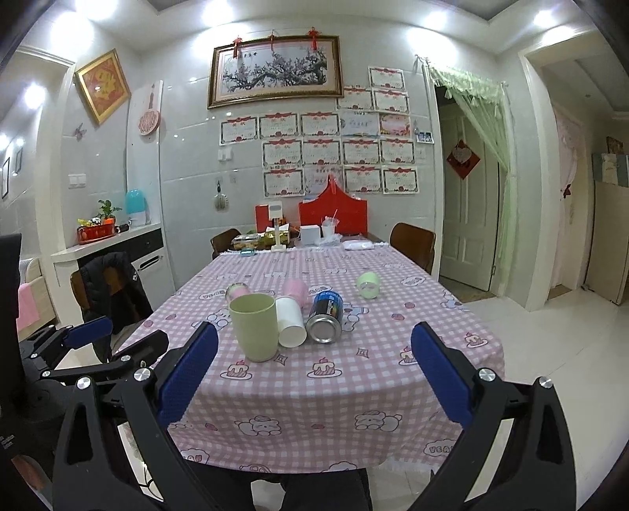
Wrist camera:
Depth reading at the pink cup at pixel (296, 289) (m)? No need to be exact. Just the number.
0.6
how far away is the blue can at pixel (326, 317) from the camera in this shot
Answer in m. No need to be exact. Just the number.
0.4
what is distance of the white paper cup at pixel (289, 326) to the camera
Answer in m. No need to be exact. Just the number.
0.4
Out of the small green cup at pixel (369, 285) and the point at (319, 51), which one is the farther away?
point at (319, 51)
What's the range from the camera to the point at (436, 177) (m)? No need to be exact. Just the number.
1.6
